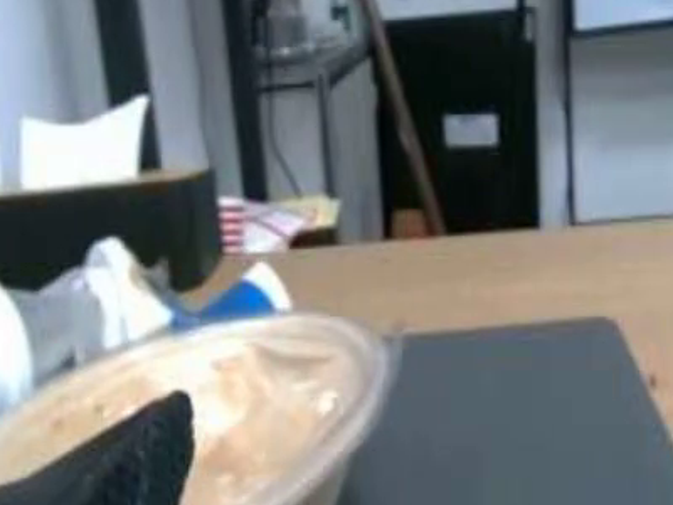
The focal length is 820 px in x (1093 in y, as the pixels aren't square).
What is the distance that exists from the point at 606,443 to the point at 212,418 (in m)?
0.200

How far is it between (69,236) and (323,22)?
6.577ft

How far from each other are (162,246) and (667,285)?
1.381 ft

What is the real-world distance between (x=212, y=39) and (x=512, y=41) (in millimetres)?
1426

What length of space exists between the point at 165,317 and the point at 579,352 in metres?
0.257

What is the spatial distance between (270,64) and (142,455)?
1727 mm

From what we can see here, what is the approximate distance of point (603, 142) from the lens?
8.940 feet

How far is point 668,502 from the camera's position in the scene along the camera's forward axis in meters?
0.348

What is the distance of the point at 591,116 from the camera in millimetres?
2711

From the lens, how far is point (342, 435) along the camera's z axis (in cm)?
29.3

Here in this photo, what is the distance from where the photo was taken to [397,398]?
487 millimetres

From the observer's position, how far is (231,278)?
0.779m

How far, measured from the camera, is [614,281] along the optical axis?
0.627 metres

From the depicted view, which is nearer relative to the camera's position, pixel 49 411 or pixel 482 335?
pixel 49 411

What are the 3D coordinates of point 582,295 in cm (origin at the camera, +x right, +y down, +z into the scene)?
(19.1, 2.5, 61.5)

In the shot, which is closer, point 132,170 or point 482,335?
point 482,335

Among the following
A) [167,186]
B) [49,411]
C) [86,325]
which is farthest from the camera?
[167,186]

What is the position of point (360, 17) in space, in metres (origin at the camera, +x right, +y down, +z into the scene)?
(0.085, -0.546, 2.666)

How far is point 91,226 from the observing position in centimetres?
73.2

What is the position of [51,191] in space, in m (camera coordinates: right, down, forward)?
(-0.233, -0.035, 0.724)

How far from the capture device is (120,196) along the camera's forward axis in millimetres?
721

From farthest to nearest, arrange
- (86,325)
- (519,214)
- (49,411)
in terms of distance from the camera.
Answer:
(519,214) → (86,325) → (49,411)
